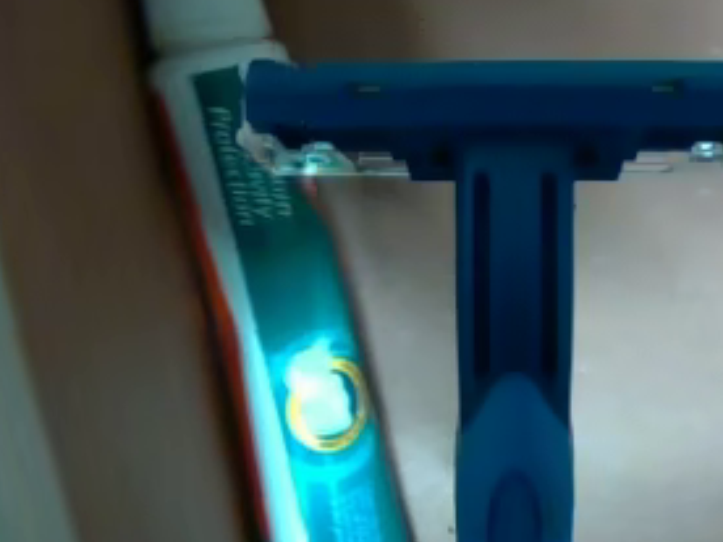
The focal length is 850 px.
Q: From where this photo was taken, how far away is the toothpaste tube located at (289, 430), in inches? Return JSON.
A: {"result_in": 5.5}
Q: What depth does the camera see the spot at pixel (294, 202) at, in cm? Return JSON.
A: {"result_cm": 13.7}
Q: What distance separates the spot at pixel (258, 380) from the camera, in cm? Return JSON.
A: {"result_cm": 13.9}
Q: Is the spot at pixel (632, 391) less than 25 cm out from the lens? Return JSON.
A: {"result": true}
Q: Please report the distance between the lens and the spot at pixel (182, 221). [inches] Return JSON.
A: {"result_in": 5.4}
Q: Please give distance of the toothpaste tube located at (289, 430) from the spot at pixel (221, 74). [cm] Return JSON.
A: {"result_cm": 5.6}
